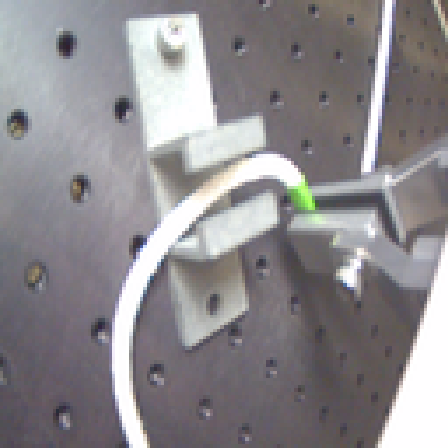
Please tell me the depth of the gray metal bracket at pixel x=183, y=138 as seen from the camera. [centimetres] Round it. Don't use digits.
Ten centimetres

